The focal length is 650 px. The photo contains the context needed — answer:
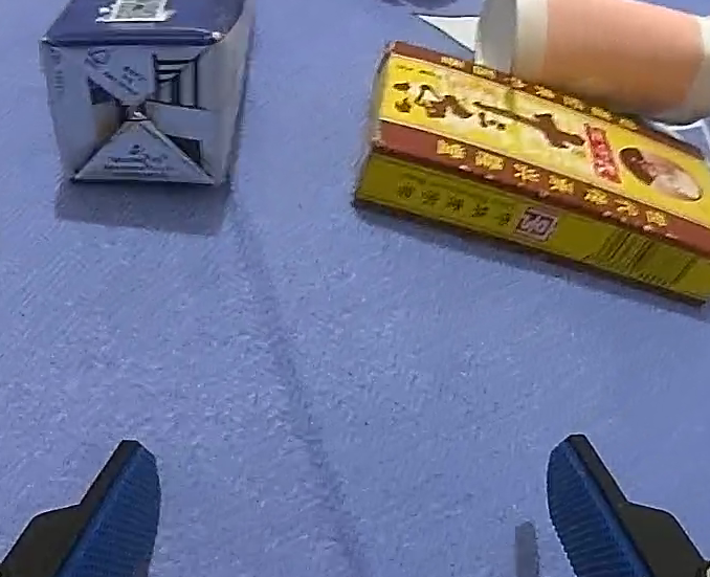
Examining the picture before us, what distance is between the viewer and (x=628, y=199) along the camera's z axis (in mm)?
181

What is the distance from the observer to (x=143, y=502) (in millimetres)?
110

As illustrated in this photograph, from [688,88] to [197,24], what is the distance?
169mm

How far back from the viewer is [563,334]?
0.574ft

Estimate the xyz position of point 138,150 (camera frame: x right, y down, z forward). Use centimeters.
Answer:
(-5.7, -3.7, 16.1)

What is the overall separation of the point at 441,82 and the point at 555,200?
5.3cm

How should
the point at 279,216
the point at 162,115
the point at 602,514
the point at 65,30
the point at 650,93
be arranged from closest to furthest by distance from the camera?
the point at 602,514 < the point at 65,30 < the point at 162,115 < the point at 279,216 < the point at 650,93

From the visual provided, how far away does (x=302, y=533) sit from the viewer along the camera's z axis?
0.418ft

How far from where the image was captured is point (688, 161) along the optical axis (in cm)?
20.6

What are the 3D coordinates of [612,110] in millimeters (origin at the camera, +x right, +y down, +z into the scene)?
(94, -65, 216)

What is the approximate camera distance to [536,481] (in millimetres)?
146

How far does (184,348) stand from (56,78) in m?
0.07

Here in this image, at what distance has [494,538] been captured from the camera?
135 mm

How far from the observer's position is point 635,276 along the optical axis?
0.19m

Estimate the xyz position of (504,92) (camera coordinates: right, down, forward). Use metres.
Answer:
(0.048, -0.063, 0.198)

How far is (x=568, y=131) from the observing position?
19.5 cm

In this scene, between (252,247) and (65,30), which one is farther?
(252,247)

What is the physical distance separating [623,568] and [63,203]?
0.16 m

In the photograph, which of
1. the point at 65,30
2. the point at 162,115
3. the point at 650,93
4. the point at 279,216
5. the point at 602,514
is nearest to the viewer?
the point at 602,514

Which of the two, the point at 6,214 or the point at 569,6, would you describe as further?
the point at 569,6

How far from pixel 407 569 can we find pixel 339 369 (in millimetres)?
50

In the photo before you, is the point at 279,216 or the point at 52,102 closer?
the point at 52,102

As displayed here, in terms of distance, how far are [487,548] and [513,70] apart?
15.4 cm
